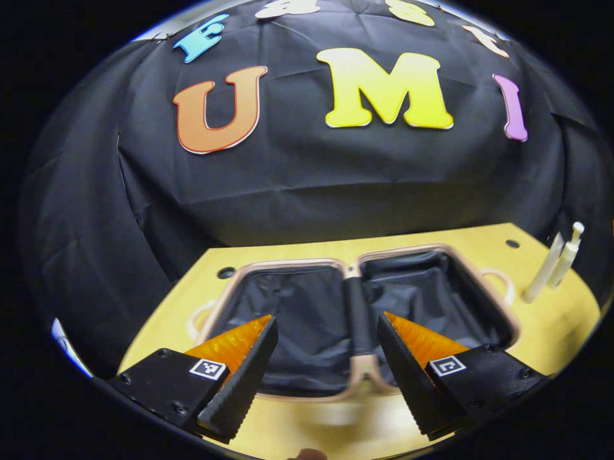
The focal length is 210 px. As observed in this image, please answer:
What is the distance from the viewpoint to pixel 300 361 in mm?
221

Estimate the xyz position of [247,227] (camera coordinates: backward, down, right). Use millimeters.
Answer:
(-572, -10, -174)

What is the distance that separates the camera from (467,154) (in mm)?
385

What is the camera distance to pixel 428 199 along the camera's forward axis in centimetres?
47.2

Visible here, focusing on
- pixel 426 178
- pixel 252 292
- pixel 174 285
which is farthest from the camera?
pixel 174 285

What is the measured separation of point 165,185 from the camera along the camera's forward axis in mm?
519

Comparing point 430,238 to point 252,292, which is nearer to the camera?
point 252,292

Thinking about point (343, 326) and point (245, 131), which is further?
point (245, 131)

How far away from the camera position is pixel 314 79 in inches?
14.66

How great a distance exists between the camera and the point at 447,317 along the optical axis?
0.25 metres

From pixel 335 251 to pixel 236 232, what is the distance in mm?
297

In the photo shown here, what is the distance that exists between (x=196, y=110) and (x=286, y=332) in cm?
66.5

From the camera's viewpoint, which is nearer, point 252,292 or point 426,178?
point 252,292

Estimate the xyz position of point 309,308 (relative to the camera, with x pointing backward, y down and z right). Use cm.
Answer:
(-30.5, 14.3, 0.2)

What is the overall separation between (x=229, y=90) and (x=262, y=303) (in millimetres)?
605

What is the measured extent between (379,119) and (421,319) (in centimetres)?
49.0

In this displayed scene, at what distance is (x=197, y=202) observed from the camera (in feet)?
1.76

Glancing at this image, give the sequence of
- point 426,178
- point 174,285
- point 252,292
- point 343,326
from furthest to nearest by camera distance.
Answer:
point 174,285 > point 426,178 > point 252,292 > point 343,326

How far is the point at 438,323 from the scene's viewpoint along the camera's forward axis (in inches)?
9.73

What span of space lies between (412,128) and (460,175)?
20.0cm

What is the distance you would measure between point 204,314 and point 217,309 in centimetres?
9.3

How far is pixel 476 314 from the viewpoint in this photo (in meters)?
0.22

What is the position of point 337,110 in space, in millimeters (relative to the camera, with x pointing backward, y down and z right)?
(-400, -324, 63)
